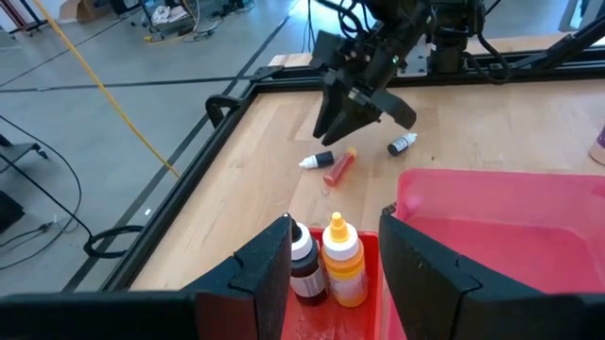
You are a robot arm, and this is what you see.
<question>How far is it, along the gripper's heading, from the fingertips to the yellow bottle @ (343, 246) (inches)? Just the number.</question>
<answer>3.8</answer>
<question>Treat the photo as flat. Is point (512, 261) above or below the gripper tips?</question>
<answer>Below.</answer>
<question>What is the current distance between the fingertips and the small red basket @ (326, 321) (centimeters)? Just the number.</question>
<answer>20.6</answer>
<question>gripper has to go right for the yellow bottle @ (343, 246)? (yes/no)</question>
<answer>Yes.</answer>
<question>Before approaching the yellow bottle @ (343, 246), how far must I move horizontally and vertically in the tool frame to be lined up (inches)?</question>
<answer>right 0.7, down 2.8</answer>
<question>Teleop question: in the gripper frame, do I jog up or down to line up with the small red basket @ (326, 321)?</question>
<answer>down</answer>
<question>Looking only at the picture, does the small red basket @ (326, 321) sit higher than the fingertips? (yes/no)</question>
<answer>No.</answer>
